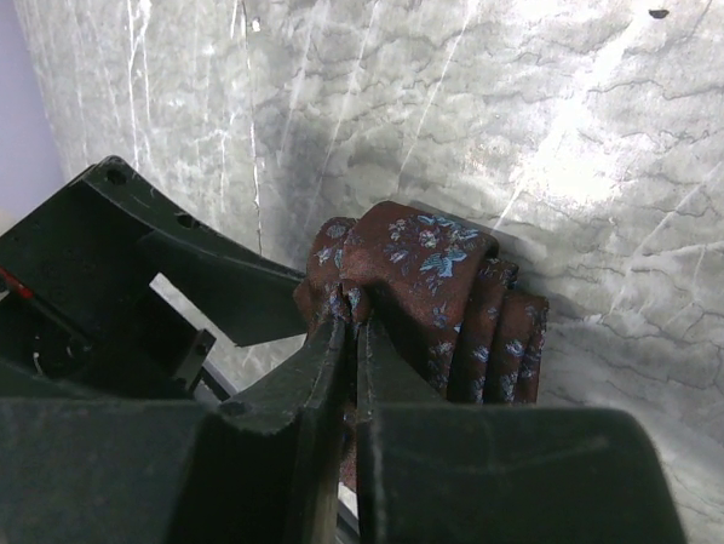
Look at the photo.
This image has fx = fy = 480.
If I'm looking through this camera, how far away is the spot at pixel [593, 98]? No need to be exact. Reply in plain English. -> Estimated at 11 cm.
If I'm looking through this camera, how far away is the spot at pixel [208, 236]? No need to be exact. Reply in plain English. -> Estimated at 19 cm.
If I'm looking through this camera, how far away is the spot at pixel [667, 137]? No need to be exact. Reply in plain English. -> Estimated at 10 cm.
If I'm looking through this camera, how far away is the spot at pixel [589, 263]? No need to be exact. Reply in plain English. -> Estimated at 12 cm.
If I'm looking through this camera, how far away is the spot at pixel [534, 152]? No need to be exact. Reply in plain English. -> Estimated at 13 cm.
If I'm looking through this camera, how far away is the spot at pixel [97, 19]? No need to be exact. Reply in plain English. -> Estimated at 35 cm.
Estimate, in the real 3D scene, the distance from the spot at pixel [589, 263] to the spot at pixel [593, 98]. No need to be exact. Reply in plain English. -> Roughly 4 cm in a straight line.
